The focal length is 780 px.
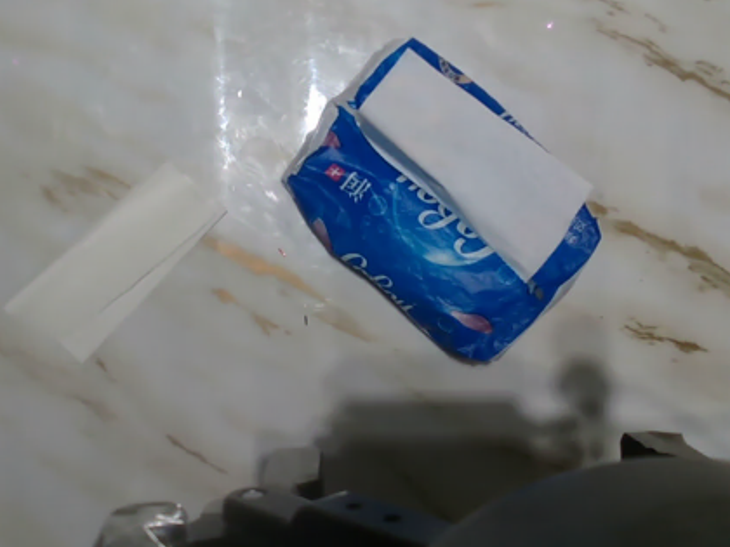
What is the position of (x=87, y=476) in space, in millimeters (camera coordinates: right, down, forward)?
(-150, 110, 422)

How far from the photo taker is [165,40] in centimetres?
41.9

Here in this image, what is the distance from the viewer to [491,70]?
0.43 m

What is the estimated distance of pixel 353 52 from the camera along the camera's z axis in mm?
423

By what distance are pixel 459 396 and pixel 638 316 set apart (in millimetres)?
106

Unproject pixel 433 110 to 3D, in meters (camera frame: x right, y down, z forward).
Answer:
(0.033, -0.080, 0.385)

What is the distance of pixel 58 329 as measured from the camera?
0.42 metres

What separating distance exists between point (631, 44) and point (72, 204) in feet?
1.02

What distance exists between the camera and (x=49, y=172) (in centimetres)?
41.8

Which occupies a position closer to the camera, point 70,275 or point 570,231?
point 570,231

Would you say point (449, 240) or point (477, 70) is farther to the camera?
point (477, 70)

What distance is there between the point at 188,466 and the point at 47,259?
5.33 inches

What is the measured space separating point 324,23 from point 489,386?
21.5 centimetres

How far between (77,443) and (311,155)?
20.1 centimetres

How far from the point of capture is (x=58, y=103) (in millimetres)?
417

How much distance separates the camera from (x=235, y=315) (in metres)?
0.42

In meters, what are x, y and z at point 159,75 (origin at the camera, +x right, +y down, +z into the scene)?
(-0.111, -0.107, 0.419)

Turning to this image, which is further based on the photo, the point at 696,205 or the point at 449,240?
the point at 696,205

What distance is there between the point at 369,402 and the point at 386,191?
11.7cm

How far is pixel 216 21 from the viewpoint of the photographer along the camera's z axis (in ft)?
1.38

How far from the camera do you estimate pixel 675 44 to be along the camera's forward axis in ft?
1.41
